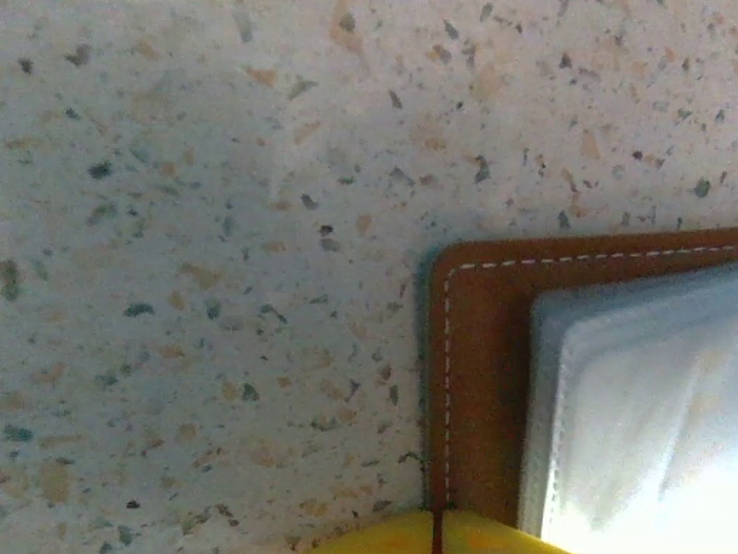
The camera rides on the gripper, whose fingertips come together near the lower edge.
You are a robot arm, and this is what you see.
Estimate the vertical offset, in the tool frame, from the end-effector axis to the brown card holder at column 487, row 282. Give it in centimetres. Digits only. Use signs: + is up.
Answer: 4.2
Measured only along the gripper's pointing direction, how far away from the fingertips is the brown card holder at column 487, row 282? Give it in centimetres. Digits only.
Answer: 1.1
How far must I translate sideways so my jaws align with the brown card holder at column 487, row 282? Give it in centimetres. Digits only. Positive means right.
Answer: 0.7
